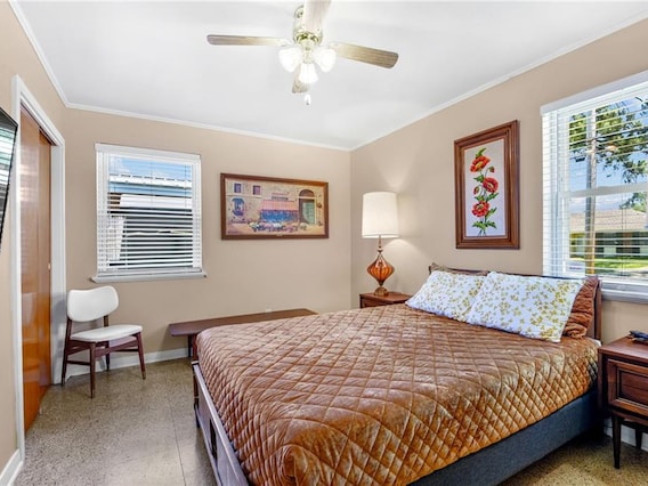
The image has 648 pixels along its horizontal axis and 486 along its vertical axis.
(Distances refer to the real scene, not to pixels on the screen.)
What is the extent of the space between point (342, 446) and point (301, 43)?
1.94 metres

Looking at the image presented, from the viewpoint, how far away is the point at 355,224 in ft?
15.9

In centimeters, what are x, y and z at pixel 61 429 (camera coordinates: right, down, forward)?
(-174, 124, 241)

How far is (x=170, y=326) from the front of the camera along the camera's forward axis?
12.3ft

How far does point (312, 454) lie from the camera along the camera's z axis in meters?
1.06

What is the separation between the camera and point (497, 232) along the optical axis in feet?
9.47

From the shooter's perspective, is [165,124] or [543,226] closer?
[543,226]

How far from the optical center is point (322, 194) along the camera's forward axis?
15.4 ft

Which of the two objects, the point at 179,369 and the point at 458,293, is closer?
the point at 458,293

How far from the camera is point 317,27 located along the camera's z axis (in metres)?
1.78

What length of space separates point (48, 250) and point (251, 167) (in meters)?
2.11

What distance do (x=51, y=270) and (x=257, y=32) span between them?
273 cm

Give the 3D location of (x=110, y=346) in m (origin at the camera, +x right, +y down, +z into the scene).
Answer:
(-1.84, 0.89, 3.11)

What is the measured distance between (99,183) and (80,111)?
0.69 m

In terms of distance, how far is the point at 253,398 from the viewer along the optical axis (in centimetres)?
138

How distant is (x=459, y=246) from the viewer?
323 centimetres

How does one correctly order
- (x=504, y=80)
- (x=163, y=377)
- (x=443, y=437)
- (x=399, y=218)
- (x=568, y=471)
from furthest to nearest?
(x=399, y=218) > (x=163, y=377) > (x=504, y=80) > (x=568, y=471) > (x=443, y=437)

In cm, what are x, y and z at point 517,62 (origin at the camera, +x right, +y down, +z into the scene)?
(146, -136, 257)

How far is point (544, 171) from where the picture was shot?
256cm

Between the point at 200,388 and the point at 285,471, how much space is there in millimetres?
1239

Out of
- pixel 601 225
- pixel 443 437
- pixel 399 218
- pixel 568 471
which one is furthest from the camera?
pixel 399 218

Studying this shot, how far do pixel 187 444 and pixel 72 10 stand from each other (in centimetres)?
265

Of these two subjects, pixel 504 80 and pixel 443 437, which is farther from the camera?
pixel 504 80
